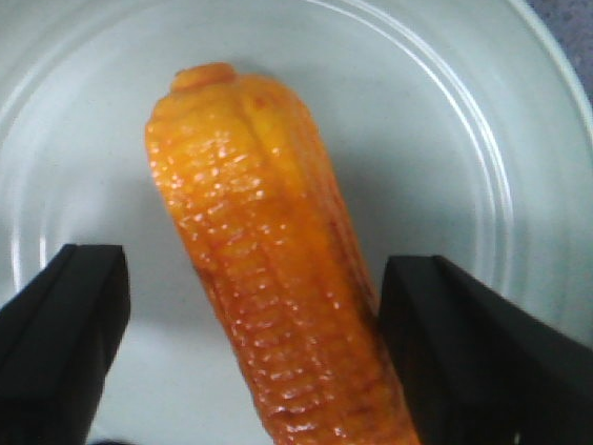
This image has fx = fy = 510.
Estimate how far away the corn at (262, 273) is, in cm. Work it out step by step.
True size: about 3.8 cm
Endpoints: (207, 296), (354, 235)
Size in the image = sqrt((354 - 207)^2 + (296 - 235)^2) = 159 px
Distance = focal length * true size / size in the image = 510 * 3.8 / 159 = 12.2 cm
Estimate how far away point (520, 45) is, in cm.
14.0
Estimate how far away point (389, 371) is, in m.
0.121
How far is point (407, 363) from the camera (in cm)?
9.7
